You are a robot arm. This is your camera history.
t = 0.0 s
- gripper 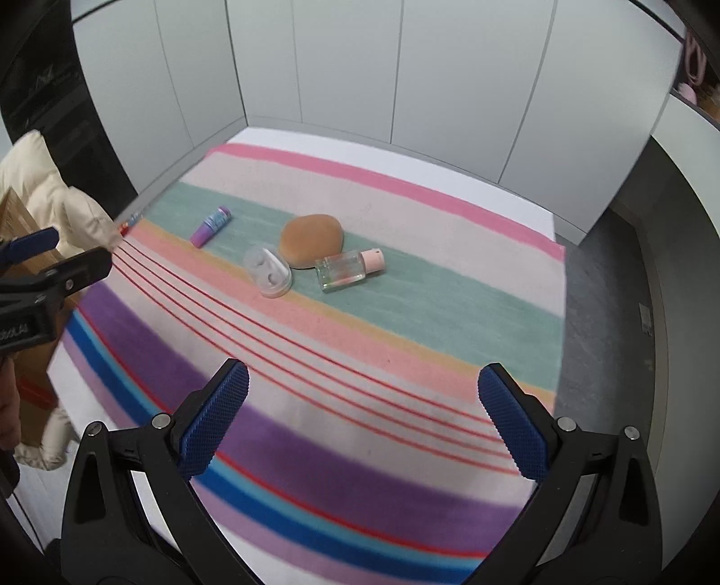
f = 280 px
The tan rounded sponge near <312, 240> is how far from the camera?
About 26.2 cm from the camera.

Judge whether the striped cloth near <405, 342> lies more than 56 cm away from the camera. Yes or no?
no

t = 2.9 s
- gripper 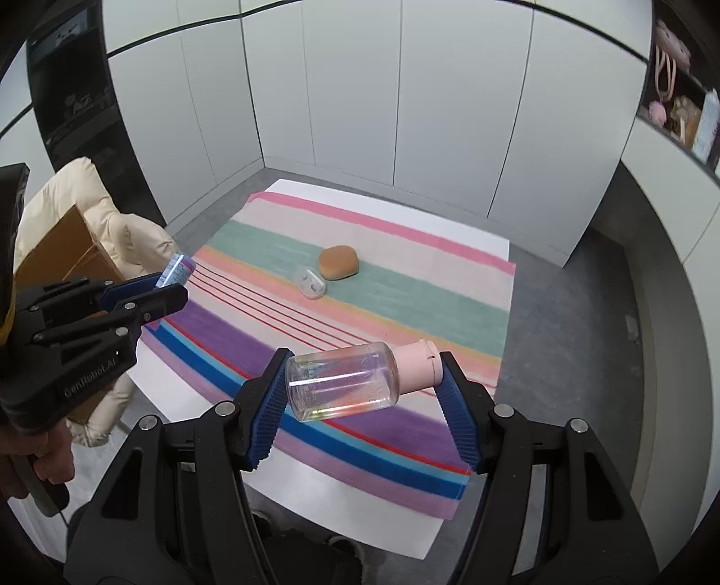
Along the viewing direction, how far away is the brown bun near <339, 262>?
Estimated at 42.6 cm.

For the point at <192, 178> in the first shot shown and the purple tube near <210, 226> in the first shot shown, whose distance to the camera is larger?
Probably the point at <192, 178> in the first shot shown.

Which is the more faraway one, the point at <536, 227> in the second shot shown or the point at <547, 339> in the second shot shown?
The point at <536, 227> in the second shot shown is deeper.

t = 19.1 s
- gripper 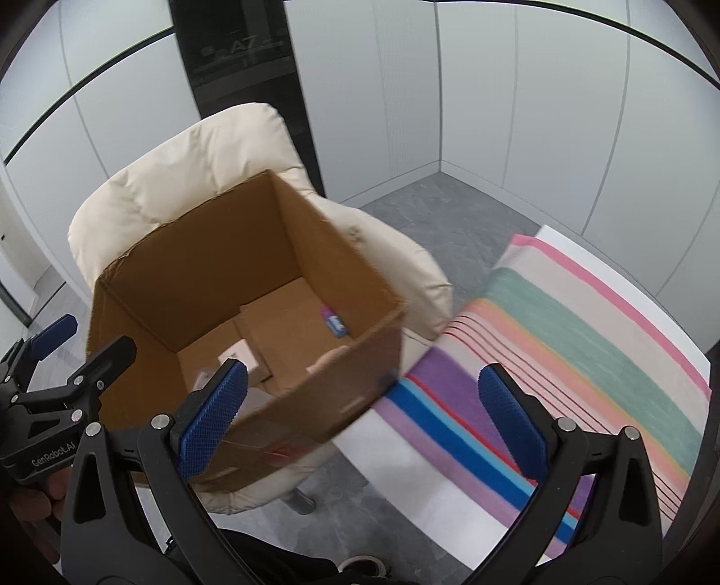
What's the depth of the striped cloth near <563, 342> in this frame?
31.0 cm.

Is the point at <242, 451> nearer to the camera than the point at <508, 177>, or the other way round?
The point at <242, 451> is nearer the lens.

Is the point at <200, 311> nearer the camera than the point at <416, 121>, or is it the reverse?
the point at <200, 311>

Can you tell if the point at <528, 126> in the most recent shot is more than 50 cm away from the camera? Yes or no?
yes

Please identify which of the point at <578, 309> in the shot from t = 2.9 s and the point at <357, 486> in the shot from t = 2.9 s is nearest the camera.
It looks like the point at <357, 486> in the shot from t = 2.9 s is nearer.

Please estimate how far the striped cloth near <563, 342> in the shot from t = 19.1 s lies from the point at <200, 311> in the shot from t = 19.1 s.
Roughly 55.5 cm in a straight line.

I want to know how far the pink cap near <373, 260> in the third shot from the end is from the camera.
Its depth is about 24.4 cm.

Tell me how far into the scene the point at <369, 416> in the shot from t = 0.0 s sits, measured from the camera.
It's about 19.5 cm away.

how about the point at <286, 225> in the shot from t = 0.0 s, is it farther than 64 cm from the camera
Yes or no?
no

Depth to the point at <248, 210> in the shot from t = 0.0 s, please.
Estimated at 30.8 cm.

